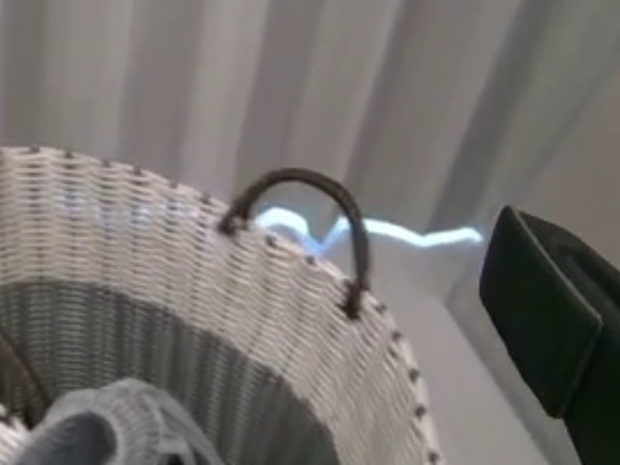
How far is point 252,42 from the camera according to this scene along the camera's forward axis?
1224mm

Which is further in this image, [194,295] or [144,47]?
[144,47]

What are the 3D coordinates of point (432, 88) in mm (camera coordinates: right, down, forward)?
(205, -253, 1399)

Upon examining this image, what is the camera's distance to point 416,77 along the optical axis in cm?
137.2

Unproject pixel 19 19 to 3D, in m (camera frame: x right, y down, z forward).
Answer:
(-0.454, -0.338, 1.121)

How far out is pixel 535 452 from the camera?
47.09 inches

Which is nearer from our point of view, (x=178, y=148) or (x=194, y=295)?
(x=194, y=295)

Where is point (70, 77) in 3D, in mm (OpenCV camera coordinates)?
(-405, -265, 1224)

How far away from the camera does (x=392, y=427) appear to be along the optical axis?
0.541 m

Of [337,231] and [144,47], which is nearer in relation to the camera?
[144,47]

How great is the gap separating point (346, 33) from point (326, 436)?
801mm

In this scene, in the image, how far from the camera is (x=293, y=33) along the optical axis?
4.087 ft

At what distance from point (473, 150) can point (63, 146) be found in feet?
2.529

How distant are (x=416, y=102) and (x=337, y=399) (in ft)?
2.877

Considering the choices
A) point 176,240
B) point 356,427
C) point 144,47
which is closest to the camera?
point 356,427

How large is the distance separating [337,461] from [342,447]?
1.4 centimetres

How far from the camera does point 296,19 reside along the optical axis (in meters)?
1.233

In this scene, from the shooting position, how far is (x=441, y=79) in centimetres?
139.0

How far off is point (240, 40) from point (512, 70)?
0.504 m

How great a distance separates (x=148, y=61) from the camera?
1.233 m

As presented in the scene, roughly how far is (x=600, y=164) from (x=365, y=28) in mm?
410

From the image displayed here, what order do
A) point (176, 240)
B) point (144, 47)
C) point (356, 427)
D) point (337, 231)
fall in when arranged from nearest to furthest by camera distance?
1. point (356, 427)
2. point (176, 240)
3. point (144, 47)
4. point (337, 231)

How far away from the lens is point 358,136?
1372 millimetres
